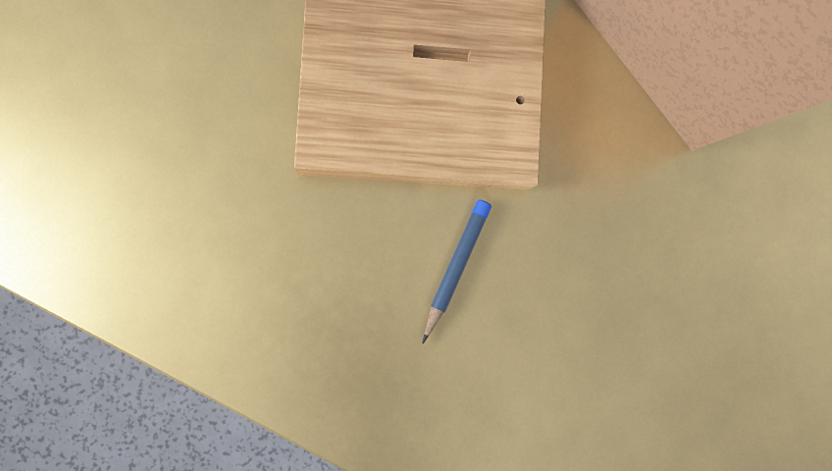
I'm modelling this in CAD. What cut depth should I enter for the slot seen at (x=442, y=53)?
11 mm
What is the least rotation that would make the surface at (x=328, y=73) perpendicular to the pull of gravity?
0°
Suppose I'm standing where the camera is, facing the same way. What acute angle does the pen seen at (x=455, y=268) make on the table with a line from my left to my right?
66°
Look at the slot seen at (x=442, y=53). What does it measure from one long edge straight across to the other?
8 mm
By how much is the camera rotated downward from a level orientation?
83°
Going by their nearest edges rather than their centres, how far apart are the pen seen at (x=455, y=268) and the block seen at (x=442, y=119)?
9 mm
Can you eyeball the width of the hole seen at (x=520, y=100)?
6 mm
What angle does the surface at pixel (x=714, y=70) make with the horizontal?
90°
